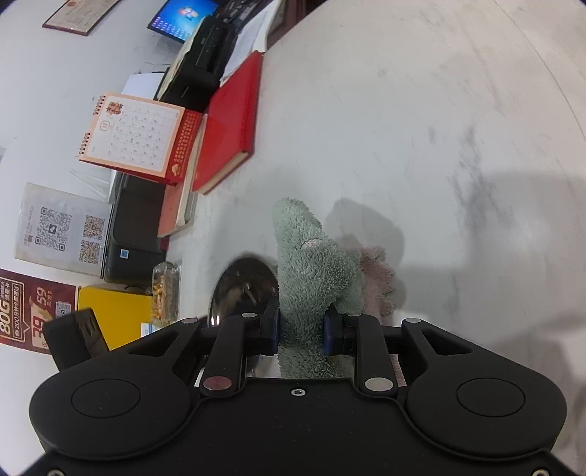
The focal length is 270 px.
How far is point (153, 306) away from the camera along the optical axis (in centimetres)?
58.1

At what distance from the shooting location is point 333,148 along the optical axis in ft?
0.831

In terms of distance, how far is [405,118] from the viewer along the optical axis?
0.633ft

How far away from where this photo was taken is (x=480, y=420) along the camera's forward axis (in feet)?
0.125

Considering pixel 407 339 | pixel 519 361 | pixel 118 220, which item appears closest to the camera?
pixel 407 339

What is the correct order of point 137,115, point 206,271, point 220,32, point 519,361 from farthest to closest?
point 220,32
point 137,115
point 206,271
point 519,361

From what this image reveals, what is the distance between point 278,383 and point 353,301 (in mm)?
74

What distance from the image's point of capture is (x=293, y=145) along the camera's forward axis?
30.5 cm

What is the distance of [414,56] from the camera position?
0.190 m

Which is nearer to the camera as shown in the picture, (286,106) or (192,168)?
(286,106)

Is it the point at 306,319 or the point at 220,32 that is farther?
the point at 220,32

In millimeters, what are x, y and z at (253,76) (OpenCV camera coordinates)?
(-78, -289, 418)

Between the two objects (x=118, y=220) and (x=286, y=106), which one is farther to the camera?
(x=118, y=220)

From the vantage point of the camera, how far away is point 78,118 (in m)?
0.720

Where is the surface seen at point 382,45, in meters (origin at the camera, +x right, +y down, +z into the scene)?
(0.087, -0.201, 0.220)

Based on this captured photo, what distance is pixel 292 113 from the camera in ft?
1.059

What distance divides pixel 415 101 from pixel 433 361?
20.0 centimetres

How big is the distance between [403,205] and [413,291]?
0.061 meters

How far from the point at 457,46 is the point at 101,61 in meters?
1.341

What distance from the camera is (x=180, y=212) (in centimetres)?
51.5

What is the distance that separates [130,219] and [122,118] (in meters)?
0.252

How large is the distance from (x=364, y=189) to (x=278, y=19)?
1.911ft

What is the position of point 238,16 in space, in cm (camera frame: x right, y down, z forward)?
(-23.6, -89.5, 80.5)
